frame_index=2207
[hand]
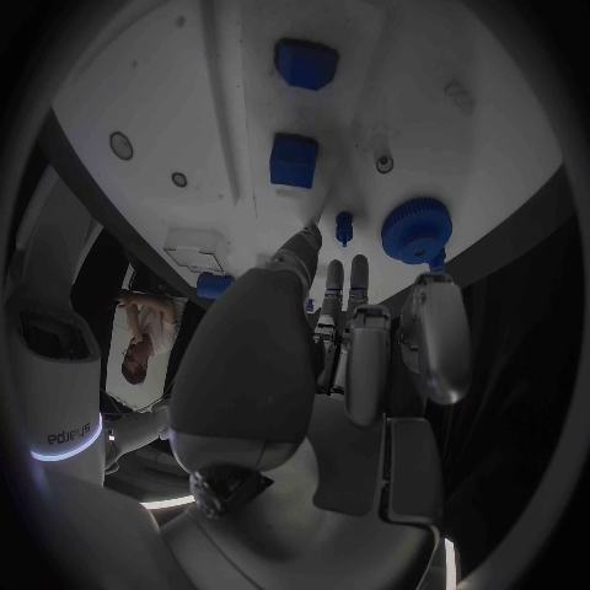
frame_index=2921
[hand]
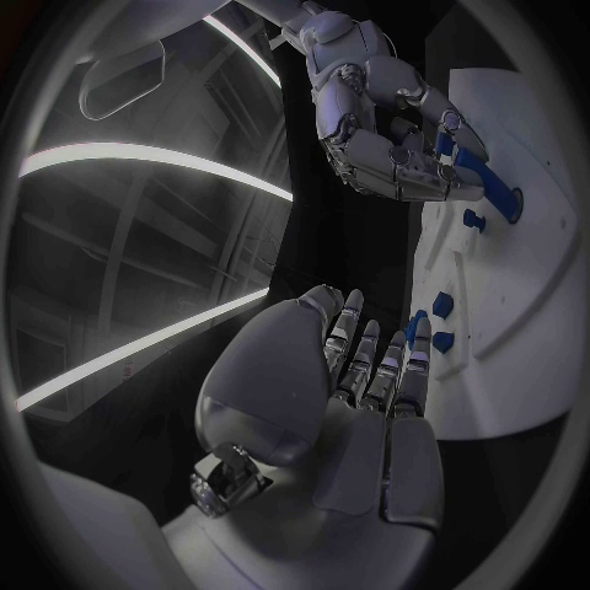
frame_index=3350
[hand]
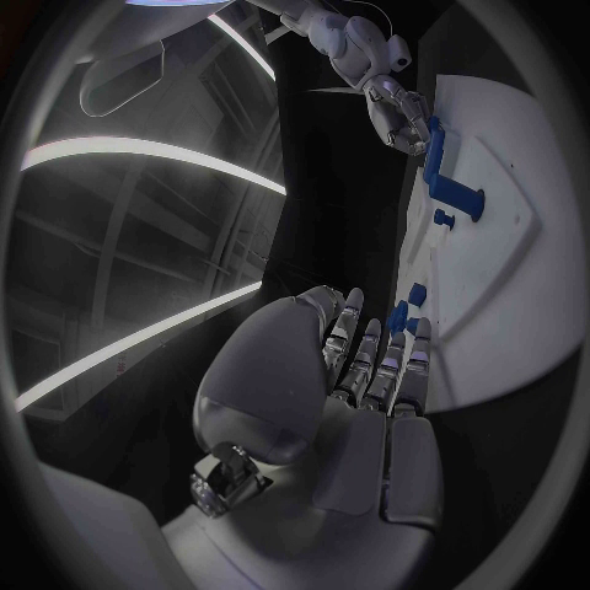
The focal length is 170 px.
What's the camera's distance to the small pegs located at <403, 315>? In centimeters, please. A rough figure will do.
Around 20 centimetres.
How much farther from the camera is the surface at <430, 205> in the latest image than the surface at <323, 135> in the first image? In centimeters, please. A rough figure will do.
10 centimetres.
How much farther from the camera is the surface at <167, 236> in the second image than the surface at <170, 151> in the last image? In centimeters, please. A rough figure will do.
63 centimetres.
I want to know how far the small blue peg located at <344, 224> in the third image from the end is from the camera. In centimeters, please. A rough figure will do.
Around 11 centimetres.
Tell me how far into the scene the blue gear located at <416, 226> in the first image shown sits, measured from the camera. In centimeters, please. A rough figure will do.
Around 9 centimetres.
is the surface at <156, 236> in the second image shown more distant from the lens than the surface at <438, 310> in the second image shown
Yes.
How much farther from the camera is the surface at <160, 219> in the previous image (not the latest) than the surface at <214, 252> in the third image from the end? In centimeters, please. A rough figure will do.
126 centimetres.
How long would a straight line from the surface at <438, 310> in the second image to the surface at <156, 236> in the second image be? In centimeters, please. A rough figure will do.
Around 225 centimetres.
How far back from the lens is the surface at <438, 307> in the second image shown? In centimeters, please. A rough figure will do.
Around 14 centimetres.
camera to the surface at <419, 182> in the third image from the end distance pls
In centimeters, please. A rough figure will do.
Around 8 centimetres.
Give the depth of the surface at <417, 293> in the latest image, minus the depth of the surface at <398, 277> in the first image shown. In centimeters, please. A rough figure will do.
-3 centimetres.
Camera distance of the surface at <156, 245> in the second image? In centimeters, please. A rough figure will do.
Around 148 centimetres.
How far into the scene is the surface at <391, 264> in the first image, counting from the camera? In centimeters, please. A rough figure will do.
Around 16 centimetres.
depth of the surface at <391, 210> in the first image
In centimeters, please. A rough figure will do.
Around 10 centimetres.
